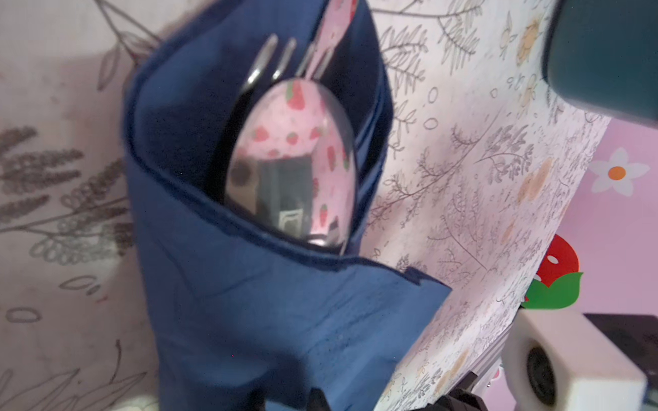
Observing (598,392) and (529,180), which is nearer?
(598,392)

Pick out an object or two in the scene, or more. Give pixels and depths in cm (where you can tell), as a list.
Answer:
- spoon (289, 162)
- knife (336, 10): 7.9 cm
- fork (256, 75)

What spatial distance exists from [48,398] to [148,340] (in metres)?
0.022

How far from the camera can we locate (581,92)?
20.4 centimetres

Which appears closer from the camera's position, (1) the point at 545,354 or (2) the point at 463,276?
(1) the point at 545,354

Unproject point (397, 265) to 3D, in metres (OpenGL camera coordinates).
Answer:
(0.032, -0.028, -0.172)

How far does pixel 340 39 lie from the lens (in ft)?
0.270

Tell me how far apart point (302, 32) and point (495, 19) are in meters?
0.110

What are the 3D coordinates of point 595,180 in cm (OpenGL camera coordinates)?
(38.7, 3.3, -55.3)

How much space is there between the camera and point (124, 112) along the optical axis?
57mm

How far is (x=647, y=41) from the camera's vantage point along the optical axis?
169 mm

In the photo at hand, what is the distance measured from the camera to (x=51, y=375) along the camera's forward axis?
6.4cm

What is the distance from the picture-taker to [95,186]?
0.193 ft

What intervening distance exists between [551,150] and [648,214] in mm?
324

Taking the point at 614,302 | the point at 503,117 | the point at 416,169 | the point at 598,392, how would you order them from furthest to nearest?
the point at 614,302 > the point at 503,117 > the point at 416,169 > the point at 598,392

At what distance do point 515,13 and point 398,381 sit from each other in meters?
0.222

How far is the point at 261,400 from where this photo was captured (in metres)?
0.084

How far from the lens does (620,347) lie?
4.56 inches
